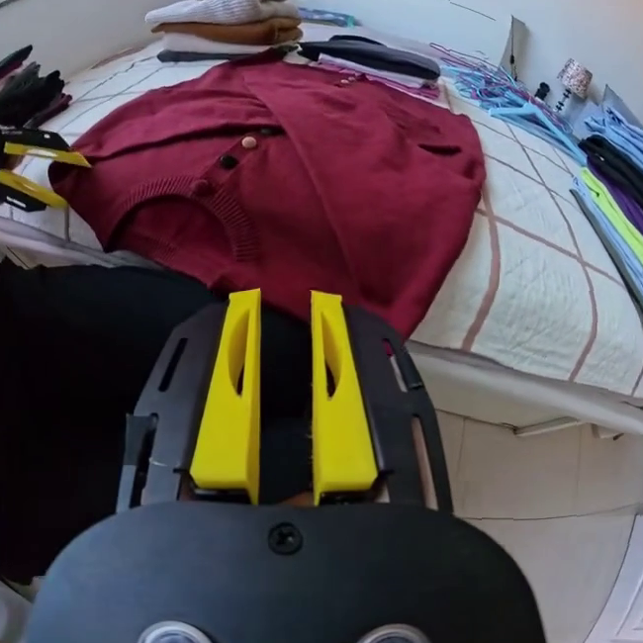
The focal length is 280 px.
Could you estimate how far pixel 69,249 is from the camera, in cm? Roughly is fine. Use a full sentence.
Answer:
Along the camera's viewing axis, pixel 69,249 is 32 cm out.
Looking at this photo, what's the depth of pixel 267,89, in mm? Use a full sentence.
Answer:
From the lens, pixel 267,89 is about 353 mm away.
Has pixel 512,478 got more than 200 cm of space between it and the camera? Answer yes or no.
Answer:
no
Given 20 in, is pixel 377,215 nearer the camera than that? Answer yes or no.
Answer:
yes
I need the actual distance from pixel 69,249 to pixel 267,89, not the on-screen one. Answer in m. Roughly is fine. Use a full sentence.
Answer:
Measured point to point, pixel 69,249 and pixel 267,89 are 0.41 m apart.
